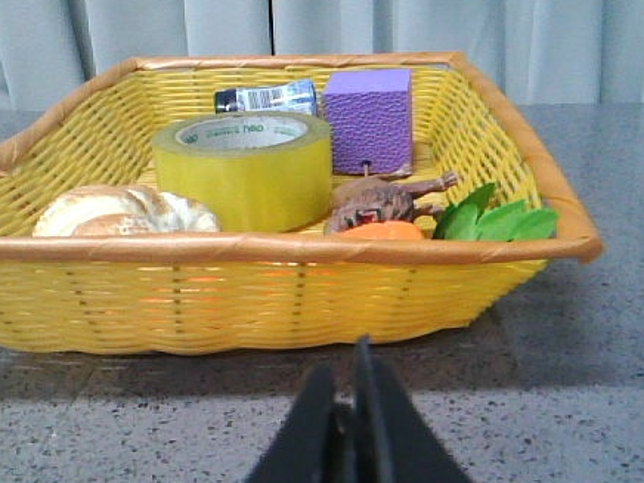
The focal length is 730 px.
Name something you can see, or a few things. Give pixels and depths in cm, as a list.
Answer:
- tape (241, 169): 40.5 cm
- yellow basket (225, 290): 26.9 cm

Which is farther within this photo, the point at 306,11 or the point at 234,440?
the point at 306,11

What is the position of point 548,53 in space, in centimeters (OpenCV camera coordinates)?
(22.8, -18.8, 72.3)

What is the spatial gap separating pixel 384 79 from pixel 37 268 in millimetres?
313

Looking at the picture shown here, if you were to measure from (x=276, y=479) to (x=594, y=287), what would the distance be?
0.318 meters

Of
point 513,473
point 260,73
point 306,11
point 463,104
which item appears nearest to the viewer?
point 513,473

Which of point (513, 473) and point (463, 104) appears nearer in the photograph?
point (513, 473)

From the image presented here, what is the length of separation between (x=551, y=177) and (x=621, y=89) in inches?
19.28

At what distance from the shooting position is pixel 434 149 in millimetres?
545

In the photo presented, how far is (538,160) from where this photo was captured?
33.8 centimetres

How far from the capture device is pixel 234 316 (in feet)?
0.920

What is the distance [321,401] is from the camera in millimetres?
99

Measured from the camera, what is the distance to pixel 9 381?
12.24 inches

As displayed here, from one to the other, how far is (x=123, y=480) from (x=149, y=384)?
57 millimetres

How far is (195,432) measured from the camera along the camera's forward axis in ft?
0.900

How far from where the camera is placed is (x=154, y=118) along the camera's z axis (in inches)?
23.36

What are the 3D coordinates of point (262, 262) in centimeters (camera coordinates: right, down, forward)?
(-2.1, 0.7, 25.8)

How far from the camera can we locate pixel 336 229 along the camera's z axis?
1.204ft
